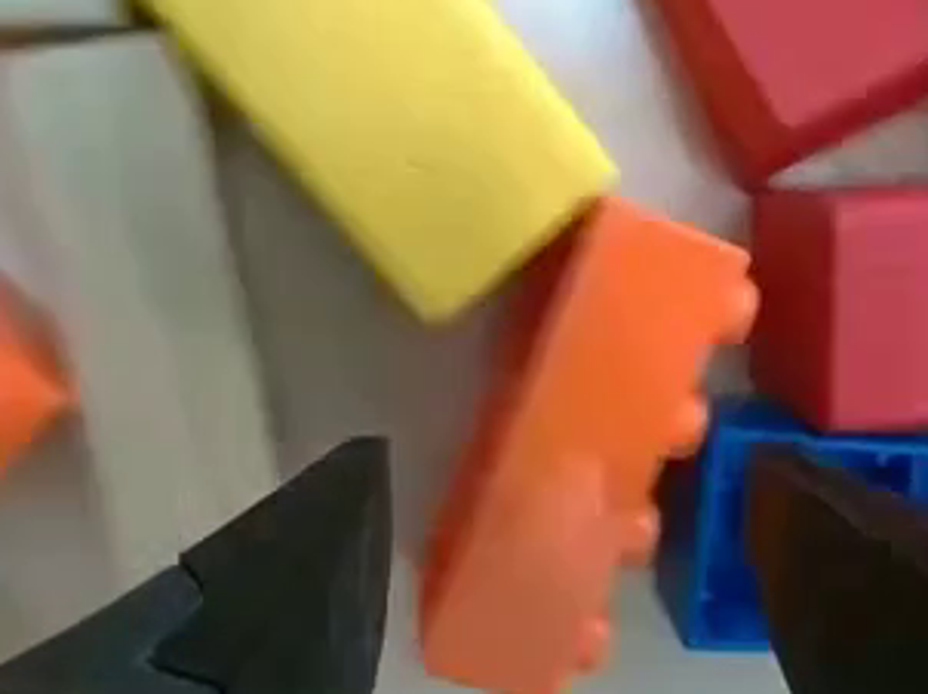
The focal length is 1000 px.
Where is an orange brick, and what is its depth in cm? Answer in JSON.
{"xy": [573, 492], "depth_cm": 12.3}
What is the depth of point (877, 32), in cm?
12.4
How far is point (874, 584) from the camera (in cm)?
8.3
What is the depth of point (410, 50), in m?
0.113
